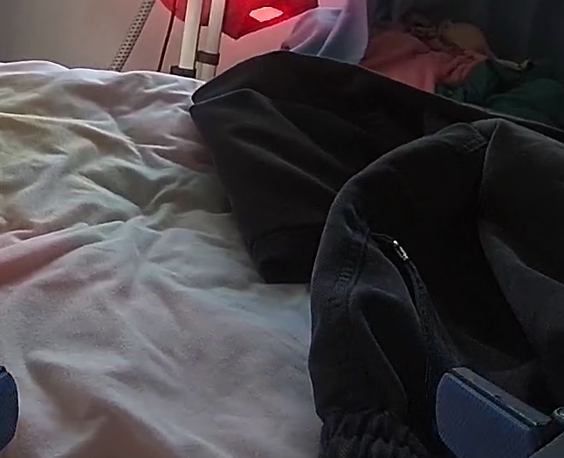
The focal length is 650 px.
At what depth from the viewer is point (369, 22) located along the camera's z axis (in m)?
1.47

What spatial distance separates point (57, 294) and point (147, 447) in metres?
0.12

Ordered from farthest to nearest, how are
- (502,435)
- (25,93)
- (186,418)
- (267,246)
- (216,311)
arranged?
(25,93)
(267,246)
(216,311)
(186,418)
(502,435)

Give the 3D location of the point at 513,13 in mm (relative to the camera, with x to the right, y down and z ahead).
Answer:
(670, -607, 1707)

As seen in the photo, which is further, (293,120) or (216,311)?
(293,120)

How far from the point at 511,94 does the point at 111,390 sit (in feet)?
4.26

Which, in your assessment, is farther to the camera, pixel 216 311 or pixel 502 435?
pixel 216 311

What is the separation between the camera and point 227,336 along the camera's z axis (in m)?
0.36

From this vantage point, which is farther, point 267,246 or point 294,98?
point 294,98

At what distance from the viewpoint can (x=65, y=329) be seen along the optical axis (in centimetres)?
32.9

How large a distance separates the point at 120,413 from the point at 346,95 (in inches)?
15.62

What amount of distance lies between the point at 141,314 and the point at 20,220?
5.01 inches

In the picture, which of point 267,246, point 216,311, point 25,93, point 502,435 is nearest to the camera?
point 502,435

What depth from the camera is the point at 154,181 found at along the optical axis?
1.695ft

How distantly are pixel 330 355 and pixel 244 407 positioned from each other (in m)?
0.05

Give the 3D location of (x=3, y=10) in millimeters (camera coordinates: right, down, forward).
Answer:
(-776, -619, 1640)

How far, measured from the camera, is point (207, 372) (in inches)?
13.07

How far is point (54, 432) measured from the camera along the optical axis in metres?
0.26

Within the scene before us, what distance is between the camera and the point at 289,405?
0.32 metres

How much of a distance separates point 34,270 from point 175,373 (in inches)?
4.57

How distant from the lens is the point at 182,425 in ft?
0.96

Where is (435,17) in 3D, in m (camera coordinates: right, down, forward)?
(0.418, -0.565, 1.655)

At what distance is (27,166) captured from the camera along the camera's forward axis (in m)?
0.47
